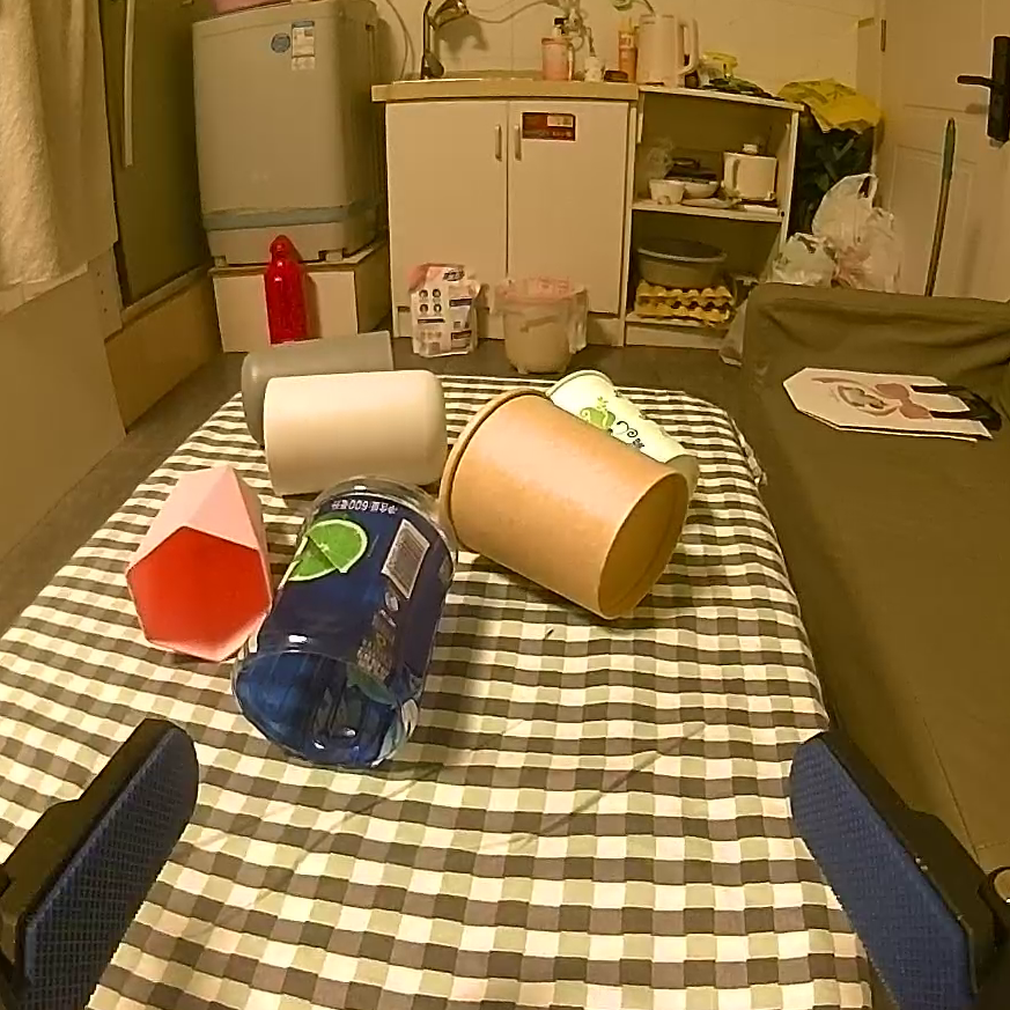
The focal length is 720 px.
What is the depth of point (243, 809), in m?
0.235
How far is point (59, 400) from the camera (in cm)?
134.9
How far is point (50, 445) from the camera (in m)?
1.327
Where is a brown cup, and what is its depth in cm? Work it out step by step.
Pixel: (539, 489)
Opposite edges: (454, 444), (669, 558)
Apparent size = √((669 - 454)² + (558 - 444)²) = 243 px
Real size ≈ 11.1 cm
Depth = focal length · real size / apparent size = 720 · 11.1 / 243 = 32.9 cm
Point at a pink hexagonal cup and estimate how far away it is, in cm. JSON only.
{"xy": [198, 577], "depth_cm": 28.2}
